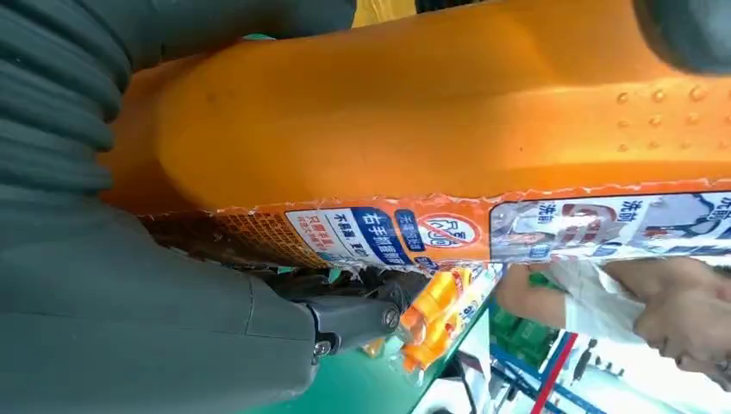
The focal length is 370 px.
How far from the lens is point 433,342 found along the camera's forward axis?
1.846 ft

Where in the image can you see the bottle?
(414, 129)

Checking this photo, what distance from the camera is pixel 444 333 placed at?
0.570 metres

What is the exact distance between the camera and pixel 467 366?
94.4cm
